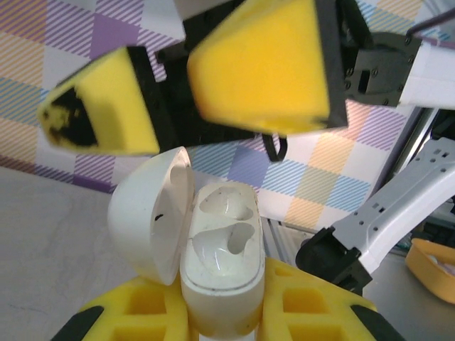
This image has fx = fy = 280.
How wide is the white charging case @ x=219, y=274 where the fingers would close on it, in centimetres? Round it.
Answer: 4 centimetres
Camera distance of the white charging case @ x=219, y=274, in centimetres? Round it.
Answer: The camera is 6 centimetres from the white charging case @ x=219, y=274.
